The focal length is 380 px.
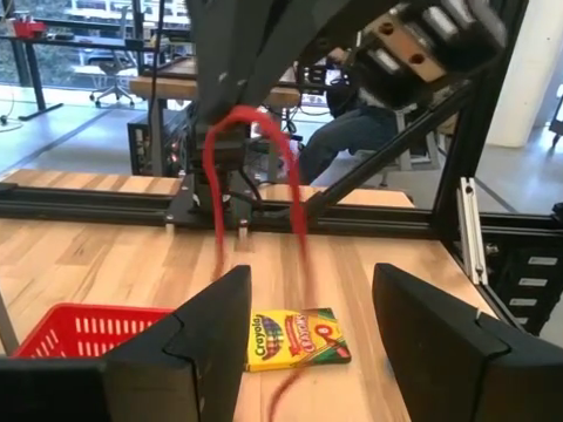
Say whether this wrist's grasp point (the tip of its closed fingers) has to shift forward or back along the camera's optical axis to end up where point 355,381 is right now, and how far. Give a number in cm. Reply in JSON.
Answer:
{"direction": "forward", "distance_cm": 23.6}

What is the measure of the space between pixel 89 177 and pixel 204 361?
736mm

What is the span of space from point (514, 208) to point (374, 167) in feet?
7.978

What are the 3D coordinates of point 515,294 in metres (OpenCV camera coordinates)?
(0.393, 0.141, 0.630)

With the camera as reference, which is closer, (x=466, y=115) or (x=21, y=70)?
(x=466, y=115)

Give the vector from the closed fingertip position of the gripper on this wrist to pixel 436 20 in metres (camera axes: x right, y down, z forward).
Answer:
(0.052, -0.096, 0.042)

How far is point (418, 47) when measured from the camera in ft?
0.514

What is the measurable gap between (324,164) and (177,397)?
2.217 meters

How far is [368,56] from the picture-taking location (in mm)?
177

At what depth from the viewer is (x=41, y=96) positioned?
391.5 cm

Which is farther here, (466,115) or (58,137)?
(58,137)

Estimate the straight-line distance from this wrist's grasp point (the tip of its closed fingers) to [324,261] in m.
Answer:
0.416

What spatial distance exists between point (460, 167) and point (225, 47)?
0.520m

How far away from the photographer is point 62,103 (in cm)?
409.0

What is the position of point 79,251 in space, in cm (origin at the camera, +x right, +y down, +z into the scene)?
(-26.9, 5.4, 50.2)

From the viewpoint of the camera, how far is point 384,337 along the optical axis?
98 millimetres

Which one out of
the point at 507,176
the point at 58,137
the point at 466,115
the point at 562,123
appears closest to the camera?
the point at 466,115

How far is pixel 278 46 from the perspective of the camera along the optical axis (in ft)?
0.323

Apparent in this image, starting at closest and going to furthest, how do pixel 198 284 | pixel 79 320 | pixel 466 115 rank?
1. pixel 79 320
2. pixel 198 284
3. pixel 466 115

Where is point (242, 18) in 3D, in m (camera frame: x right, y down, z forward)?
(-0.010, -0.047, 0.093)

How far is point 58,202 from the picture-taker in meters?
0.594

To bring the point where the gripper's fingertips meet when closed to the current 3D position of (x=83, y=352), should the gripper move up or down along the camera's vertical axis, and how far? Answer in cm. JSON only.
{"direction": "down", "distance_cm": 10.8}

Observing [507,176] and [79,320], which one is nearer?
[79,320]

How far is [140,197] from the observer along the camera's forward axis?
2.025 feet

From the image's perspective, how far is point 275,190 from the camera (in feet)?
2.302

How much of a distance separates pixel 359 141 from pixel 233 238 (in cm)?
165.4

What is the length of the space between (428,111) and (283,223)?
0.257m
